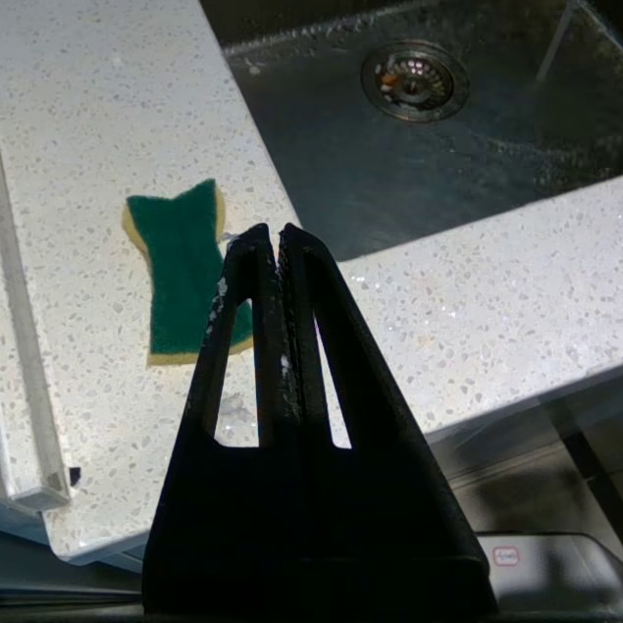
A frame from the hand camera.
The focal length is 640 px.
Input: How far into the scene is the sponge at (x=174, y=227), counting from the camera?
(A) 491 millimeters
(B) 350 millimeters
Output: B
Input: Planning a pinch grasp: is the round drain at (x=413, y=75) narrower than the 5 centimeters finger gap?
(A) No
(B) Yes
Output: A
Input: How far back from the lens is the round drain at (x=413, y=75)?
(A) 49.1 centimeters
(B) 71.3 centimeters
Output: B
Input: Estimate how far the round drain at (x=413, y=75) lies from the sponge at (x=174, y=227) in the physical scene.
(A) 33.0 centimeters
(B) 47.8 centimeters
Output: B
